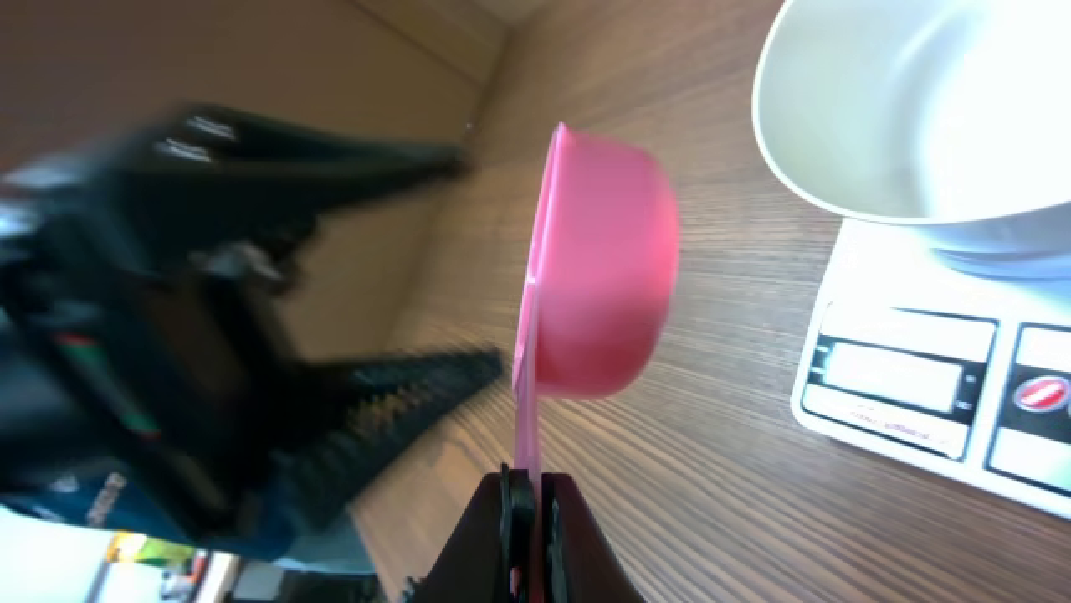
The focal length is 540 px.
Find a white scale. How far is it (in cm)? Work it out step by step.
Pixel: (934, 374)
Edges: (925, 467), (983, 278)
Apparent size = √((983 − 925)² + (467 − 278)²) = 198 px
Actual size ≈ 7.7 cm
Distance = focal length × actual size / apparent size = 540 × 7.7 / 198 = 21.0 cm
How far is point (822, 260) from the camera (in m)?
0.293
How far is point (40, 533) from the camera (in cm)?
190.7
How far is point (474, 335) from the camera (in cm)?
61.3
